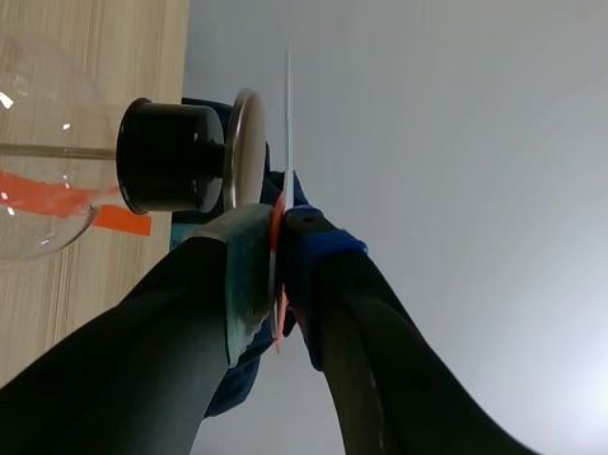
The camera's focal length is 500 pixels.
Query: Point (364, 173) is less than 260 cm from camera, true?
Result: Yes
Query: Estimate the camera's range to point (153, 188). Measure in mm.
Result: 160 mm
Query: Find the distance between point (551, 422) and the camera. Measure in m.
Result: 1.630 m
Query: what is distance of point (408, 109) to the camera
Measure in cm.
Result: 100.5 cm
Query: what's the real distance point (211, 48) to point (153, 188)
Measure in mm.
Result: 874 mm
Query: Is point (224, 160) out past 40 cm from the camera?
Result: No
